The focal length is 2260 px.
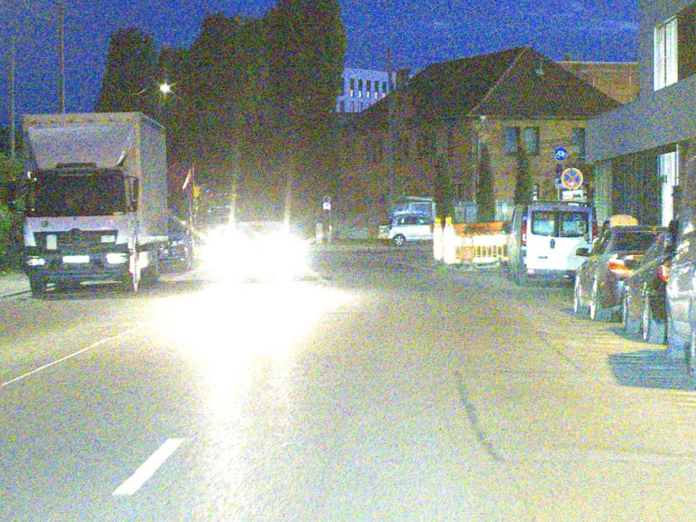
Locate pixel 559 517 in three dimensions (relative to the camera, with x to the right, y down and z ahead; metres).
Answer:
(1.07, 1.29, 11.40)

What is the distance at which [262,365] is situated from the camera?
73.9 ft

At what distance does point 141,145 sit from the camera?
48.7 metres

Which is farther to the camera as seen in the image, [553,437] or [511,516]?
[553,437]

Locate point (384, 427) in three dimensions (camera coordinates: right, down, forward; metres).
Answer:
(0.26, 1.18, 16.08)

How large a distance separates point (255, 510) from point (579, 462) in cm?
313

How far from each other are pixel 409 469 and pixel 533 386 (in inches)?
270

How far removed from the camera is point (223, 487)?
12.6 meters

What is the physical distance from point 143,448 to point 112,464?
1025mm

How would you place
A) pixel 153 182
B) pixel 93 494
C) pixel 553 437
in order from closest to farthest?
pixel 93 494, pixel 553 437, pixel 153 182

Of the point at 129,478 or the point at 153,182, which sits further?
the point at 153,182

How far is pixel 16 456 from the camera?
14418mm

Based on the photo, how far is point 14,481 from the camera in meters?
13.0

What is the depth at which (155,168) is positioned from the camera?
49.6 meters

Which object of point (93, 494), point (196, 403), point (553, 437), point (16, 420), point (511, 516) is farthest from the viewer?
point (196, 403)

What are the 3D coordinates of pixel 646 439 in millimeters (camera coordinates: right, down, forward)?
(2058, 1224, 15536)

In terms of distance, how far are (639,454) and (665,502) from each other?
2.51 metres

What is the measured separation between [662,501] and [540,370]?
10.3m

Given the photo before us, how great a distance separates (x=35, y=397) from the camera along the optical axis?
1901 centimetres

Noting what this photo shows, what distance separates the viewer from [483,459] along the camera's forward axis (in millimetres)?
14295

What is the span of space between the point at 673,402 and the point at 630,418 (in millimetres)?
1479

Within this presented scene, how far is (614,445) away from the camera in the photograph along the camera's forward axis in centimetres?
1508

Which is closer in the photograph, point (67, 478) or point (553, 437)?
point (67, 478)
